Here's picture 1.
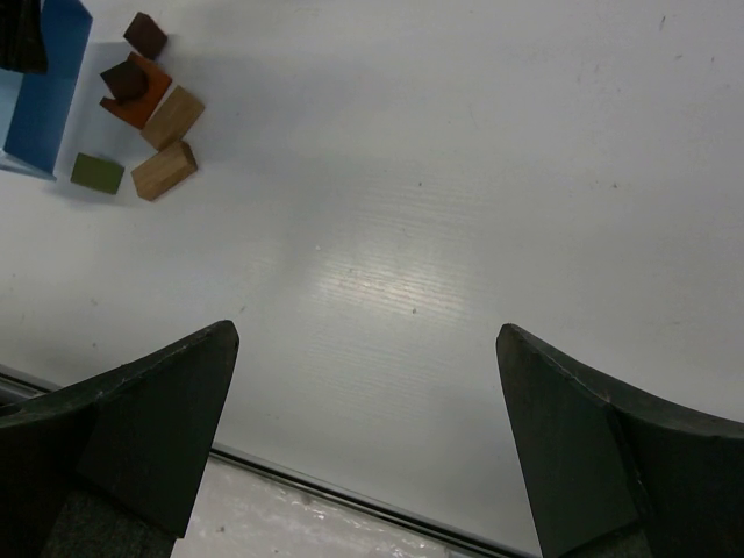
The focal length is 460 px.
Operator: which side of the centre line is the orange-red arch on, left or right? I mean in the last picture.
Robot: Left
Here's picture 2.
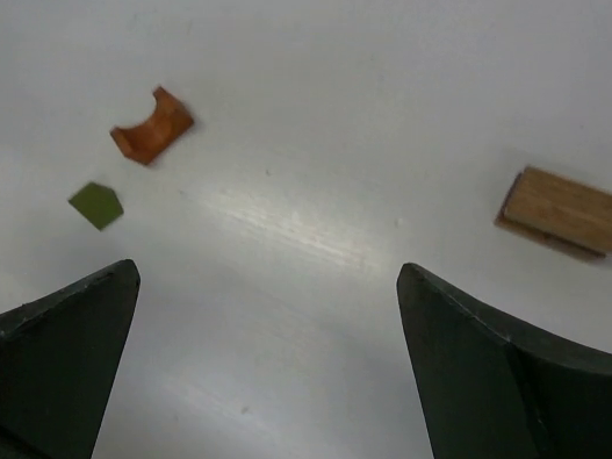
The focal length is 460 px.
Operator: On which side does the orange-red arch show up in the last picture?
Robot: Left
